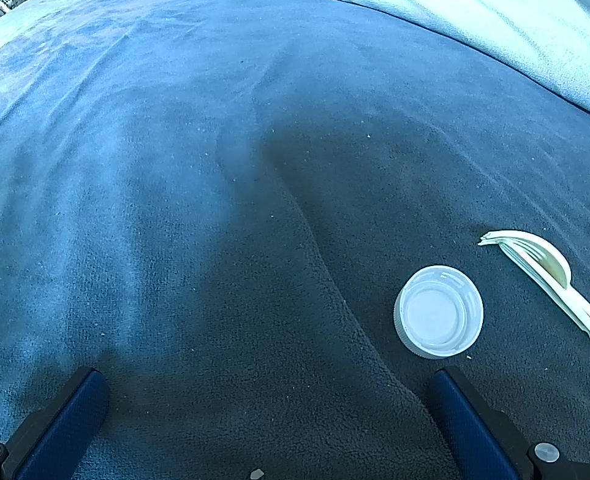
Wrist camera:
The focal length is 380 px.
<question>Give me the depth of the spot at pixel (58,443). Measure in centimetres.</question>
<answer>6.8</answer>
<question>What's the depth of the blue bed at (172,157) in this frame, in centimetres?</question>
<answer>16.8</answer>
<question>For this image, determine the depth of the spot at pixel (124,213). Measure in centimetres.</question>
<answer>14.5</answer>
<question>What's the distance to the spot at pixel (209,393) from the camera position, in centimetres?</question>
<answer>9.9</answer>
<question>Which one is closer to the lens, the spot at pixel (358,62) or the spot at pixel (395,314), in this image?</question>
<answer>spot at pixel (395,314)</answer>
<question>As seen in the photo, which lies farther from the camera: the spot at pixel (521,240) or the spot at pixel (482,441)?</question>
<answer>spot at pixel (521,240)</answer>
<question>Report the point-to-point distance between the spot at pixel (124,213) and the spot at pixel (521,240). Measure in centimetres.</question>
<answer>16.1</answer>
